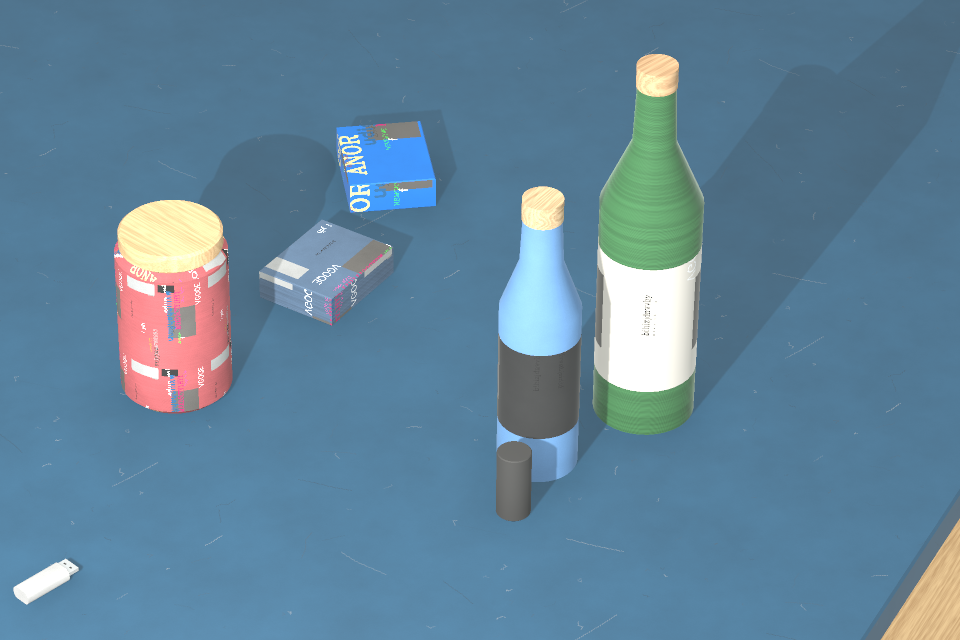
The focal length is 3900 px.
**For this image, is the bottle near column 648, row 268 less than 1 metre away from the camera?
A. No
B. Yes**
A.

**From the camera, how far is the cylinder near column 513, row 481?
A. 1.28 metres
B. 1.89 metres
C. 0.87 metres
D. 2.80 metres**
D.

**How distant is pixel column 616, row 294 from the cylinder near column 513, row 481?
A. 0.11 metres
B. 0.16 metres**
B.

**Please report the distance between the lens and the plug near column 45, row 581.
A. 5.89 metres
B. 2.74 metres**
B.

